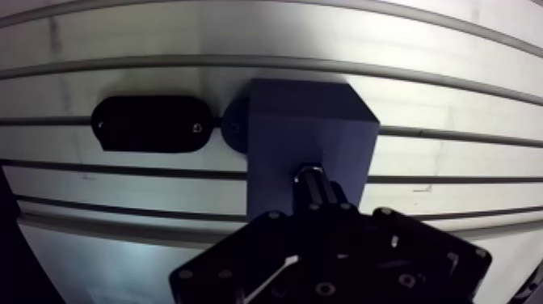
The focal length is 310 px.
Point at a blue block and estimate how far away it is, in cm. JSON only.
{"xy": [311, 129], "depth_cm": 16.9}
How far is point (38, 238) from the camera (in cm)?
30.2
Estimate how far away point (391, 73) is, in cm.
22.5
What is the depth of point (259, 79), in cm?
22.3
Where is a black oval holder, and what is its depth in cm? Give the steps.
Position in the image: (149, 123)
Edges: (153, 95), (153, 152)
Span in pixels = 152 - 95 = 57 px
Real span ~ 4.5 cm
Depth = focal length * real span / span in pixels = 310 * 4.5 / 57 = 24.5 cm
